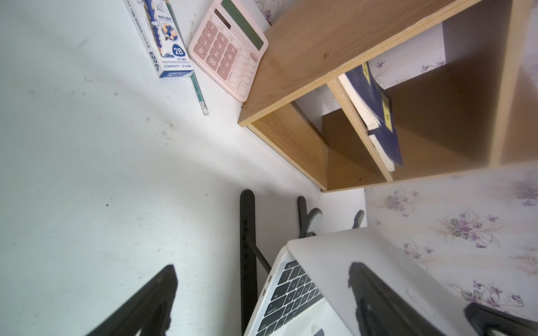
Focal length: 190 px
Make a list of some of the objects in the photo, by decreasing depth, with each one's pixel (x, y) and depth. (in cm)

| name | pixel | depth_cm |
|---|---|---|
| dark blue book | [384, 138] | 36.2 |
| pink calculator | [228, 44] | 32.8 |
| black laptop stand | [249, 252] | 29.7 |
| dark blue book | [357, 83] | 27.1 |

